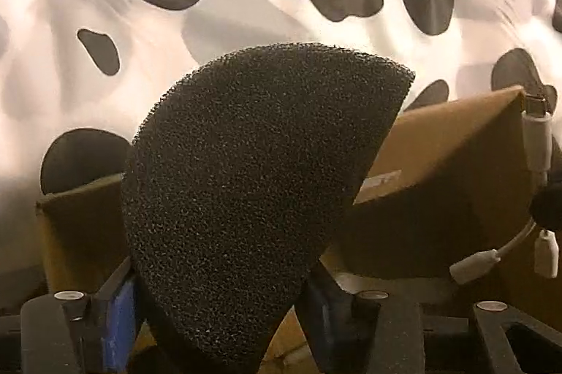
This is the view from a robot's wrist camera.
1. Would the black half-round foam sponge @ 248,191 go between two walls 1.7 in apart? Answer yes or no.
No
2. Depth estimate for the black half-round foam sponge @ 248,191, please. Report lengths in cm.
Maybe 13.4 cm.
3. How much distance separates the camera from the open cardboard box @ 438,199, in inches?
Approximately 13.9 in.
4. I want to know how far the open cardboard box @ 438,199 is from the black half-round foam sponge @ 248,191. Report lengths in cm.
Somewhere around 26.4 cm.
